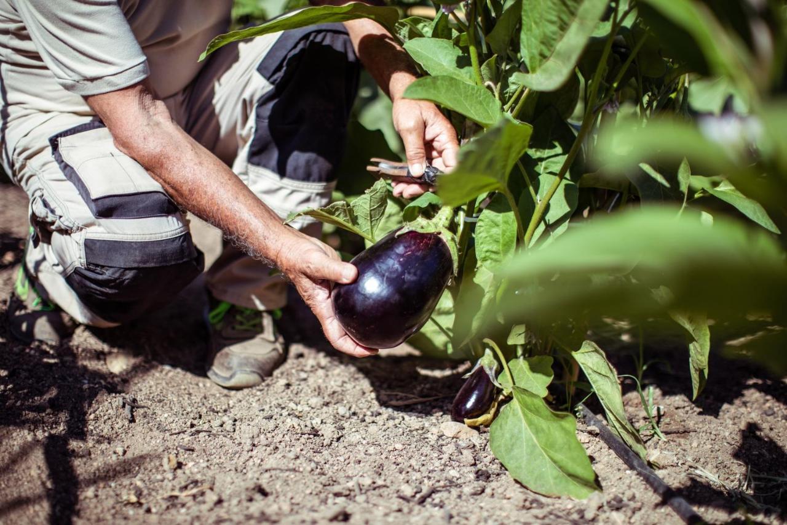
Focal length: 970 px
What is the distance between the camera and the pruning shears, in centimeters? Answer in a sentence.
I'd say 114.4cm.
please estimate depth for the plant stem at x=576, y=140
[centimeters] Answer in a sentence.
It's roughly 102.2cm from the lens.
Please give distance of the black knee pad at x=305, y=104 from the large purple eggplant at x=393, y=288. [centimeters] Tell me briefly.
Just about 40.0cm.
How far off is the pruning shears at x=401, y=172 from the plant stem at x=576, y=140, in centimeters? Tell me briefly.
Estimated: 22.2cm.
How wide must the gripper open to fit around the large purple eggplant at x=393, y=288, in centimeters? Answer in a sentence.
I'd say 10.4cm.
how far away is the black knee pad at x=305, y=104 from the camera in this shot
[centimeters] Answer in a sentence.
Its depth is about 133.5cm.
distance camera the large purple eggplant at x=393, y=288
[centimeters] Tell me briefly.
104.2cm, roughly.
